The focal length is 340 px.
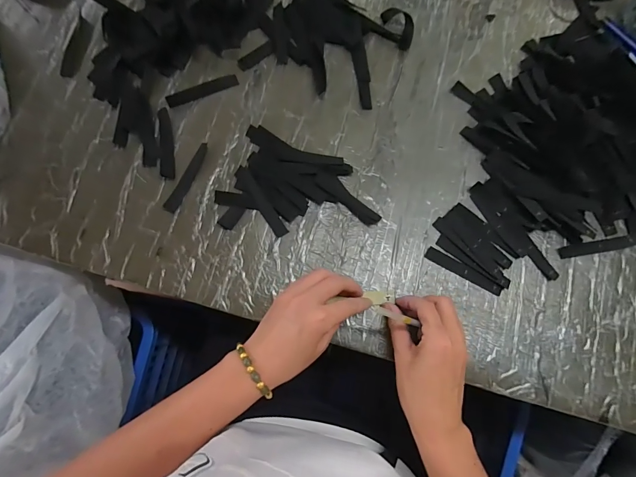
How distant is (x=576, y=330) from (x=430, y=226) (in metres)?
0.192

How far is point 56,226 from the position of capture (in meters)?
0.392

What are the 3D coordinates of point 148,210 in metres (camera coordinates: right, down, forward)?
(-0.197, -0.033, 0.400)

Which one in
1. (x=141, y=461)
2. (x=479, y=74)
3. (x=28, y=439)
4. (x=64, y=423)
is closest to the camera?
(x=141, y=461)

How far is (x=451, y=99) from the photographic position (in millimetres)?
444

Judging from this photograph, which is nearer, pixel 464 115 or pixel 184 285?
pixel 184 285

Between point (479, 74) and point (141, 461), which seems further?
point (479, 74)

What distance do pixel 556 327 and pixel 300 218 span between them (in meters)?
0.309

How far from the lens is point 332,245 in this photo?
0.399 metres

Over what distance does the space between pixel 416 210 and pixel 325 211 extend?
10.9 cm

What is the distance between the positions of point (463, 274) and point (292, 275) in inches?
7.67

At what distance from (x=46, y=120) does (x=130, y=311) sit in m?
0.290

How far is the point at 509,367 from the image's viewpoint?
1.208 ft

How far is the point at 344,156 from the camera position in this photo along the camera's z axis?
1.392 ft

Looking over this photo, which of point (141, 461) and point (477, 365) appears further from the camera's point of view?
point (477, 365)

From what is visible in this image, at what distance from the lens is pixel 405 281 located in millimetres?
390

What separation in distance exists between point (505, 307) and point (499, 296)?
13 mm

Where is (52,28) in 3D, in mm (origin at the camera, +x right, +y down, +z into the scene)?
(-350, -277, 453)

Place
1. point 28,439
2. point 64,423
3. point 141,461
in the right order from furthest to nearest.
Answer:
point 64,423
point 28,439
point 141,461

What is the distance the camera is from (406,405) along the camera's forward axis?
1.056 feet

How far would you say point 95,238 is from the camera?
15.40 inches

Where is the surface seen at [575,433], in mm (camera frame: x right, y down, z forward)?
(363, 275, 486)

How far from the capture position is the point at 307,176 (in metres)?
0.412
